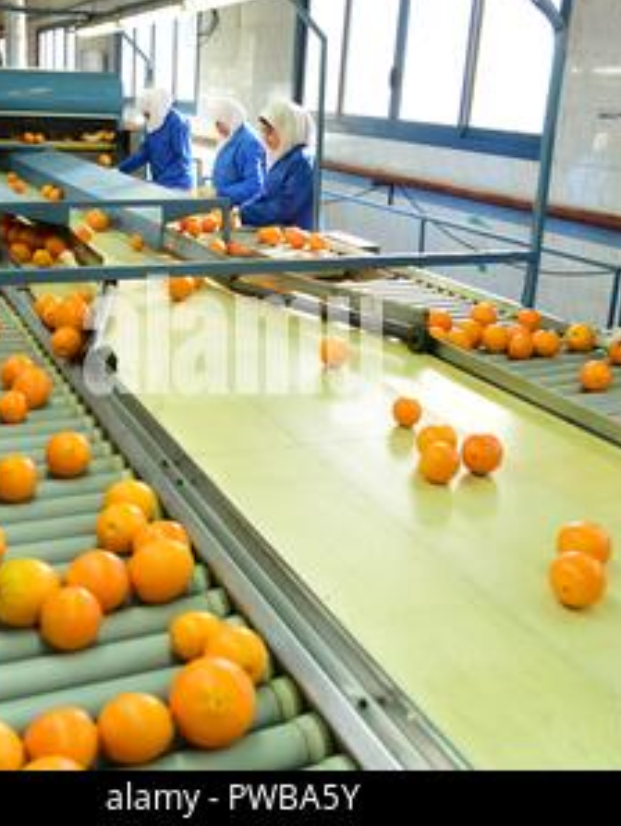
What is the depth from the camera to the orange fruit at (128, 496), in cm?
238.1
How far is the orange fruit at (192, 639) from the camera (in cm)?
183.6
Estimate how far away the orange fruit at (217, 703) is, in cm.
159.5
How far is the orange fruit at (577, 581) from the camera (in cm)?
217.4
